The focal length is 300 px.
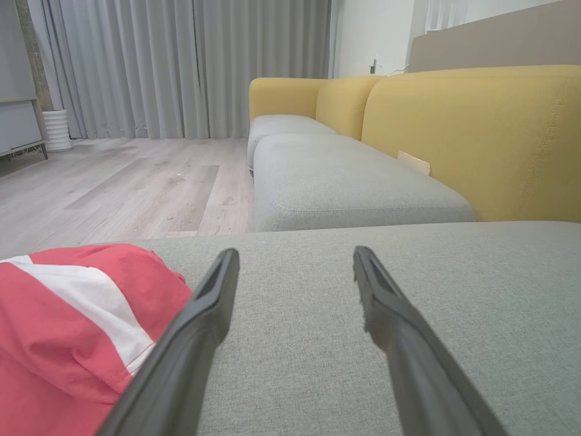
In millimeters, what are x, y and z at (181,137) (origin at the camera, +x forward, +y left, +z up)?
(3640, 1315, 979)

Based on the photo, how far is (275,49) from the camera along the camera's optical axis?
3.425m

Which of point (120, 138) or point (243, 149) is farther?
point (120, 138)

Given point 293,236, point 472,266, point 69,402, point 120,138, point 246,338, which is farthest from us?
point 120,138

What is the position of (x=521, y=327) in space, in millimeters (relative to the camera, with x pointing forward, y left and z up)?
(284, -233, -111)

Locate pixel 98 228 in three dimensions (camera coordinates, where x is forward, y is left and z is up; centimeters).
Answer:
(133.0, 86.7, -4.8)

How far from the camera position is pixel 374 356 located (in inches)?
9.98

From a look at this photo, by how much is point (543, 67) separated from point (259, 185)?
83.8 cm

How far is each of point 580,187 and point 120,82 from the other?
154.96 inches

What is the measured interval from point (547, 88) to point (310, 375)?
0.815m

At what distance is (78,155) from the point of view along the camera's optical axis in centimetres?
266.3

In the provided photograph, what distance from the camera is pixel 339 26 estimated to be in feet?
10.049

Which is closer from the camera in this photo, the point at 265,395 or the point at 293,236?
the point at 265,395

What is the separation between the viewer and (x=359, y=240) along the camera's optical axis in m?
0.469

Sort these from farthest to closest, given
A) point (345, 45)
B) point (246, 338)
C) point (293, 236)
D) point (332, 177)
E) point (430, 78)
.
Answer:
1. point (345, 45)
2. point (430, 78)
3. point (332, 177)
4. point (293, 236)
5. point (246, 338)

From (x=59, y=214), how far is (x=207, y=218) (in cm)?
76.1

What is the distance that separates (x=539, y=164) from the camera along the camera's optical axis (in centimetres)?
66.6

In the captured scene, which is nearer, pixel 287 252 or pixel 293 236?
pixel 287 252

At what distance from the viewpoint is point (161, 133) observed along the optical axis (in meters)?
3.562

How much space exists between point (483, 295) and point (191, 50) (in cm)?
377.1

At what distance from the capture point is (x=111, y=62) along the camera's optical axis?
3208mm

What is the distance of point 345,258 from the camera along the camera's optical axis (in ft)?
1.321

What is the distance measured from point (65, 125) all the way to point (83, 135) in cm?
73.1
